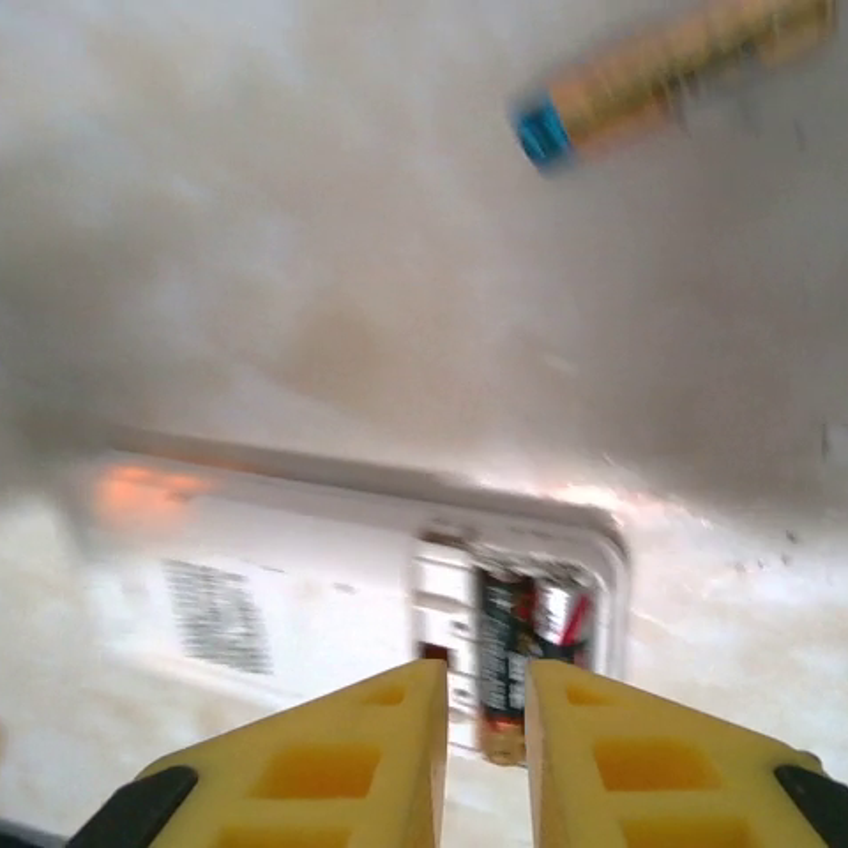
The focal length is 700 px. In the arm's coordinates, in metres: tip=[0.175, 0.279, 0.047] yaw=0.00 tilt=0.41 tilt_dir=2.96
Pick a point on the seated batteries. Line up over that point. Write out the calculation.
Seated batteries: at (509, 626)
Going straight down, the gripper lands at: (552, 582)
Gap right in the image ≈ -0.007 m
Gap up in the image ≈ -0.010 m
Image right, in the arm's axes = (cos(yaw), sin(yaw)) = (cos(0.00), sin(0.00)) = (1.000, 0.000)
Image up, in the arm's axes = (-sin(yaw), cos(yaw)) = (0.000, 1.000)
Move = gap right * image right + gap up * image up = -0.007 * (1.000, 0.000) + (-0.010) * (0.000, 1.000) = (-0.007, -0.010) m
Goal = tip + move = (0.175, 0.279) + (-0.007, -0.010) = (0.168, 0.269) m
Length of the move = sqrt((-0.007)^2 + (-0.010)^2) = 0.012 m
Lined up to begin with (within 0.02 m)? 0.012 < 0.02, so yes
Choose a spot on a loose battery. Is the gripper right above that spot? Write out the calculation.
Loose battery: at (679, 71)
Going straight down, the gripper lands at: (552, 582)
Gap right in the image ≈ 0.013 m
Gap up in the image ≈ 0.078 m
Image right, in the arm's axes = (cos(yaw), sin(yaw)) = (cos(0.00), sin(0.00)) = (1.000, 0.000)
Image up, in the arm's axes = (-sin(yaw), cos(yaw)) = (0.000, 1.000)
Move = gap right * image right + gap up * image up = 0.013 * (1.000, 0.000) + 0.078 * (0.000, 1.000) = (0.013, 0.078) m
Goal = tip + move = (0.175, 0.279) + (0.013, 0.078) = (0.188, 0.357) m
Length of the move = sqrt(0.013^2 + 0.078^2) = 0.079 m
Lined up (within 0.02 m)? 0.079 >= 0.02, so no
